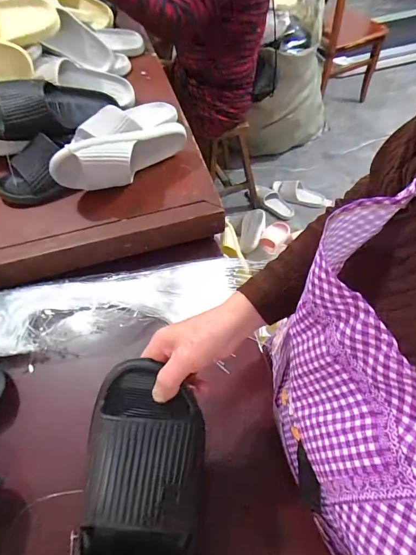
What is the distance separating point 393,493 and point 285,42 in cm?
157.2

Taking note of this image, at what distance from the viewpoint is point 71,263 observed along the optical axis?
24.33 inches

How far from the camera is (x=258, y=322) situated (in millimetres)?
368

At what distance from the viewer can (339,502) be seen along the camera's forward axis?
22.1 centimetres

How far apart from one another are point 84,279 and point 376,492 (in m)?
0.533

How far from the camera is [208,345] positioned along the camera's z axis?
344 millimetres

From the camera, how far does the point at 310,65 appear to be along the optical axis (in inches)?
54.04

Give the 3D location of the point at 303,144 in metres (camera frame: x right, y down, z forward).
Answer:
(0.569, -0.787, 1.966)

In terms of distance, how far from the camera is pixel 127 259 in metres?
0.653

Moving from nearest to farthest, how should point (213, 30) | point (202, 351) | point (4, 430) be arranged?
point (202, 351) < point (4, 430) < point (213, 30)

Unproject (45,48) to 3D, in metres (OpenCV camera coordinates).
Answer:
(-0.370, -0.523, 0.769)

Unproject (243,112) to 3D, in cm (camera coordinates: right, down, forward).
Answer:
(14.0, -65.2, 131.6)

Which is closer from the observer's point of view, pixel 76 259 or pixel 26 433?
pixel 26 433

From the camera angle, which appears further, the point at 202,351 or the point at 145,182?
the point at 145,182

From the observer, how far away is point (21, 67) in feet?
2.172

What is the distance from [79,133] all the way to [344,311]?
62.6 cm

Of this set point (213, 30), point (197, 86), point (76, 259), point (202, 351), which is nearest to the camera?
point (202, 351)

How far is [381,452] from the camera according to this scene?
7.69 inches

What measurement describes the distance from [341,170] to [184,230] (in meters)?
1.542

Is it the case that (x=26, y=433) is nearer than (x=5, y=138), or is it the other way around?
(x=26, y=433)

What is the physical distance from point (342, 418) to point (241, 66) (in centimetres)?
122.6

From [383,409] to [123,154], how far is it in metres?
0.525

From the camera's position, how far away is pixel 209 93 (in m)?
1.176
